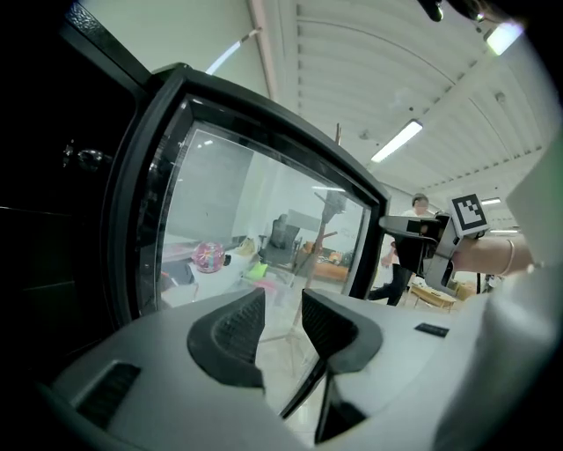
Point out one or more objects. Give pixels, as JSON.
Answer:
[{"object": "door", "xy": [254, 132]}]

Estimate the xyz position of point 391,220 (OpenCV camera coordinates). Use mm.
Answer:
(177, -5, 182)

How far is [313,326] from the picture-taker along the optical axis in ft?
0.269

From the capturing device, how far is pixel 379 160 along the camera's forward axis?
6.703ft

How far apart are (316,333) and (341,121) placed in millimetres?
2781

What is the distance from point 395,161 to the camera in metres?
2.276

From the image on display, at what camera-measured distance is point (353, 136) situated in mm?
2144

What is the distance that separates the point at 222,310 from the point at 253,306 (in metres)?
0.025

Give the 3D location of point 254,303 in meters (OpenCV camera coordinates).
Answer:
(-0.021, 0.058, 0.086)

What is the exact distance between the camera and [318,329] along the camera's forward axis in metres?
0.075

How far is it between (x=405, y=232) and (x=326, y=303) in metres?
0.183

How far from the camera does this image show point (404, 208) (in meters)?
3.023

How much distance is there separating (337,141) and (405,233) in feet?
2.943

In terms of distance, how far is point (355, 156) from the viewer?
2708 millimetres

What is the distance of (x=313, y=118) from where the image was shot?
2.017 metres
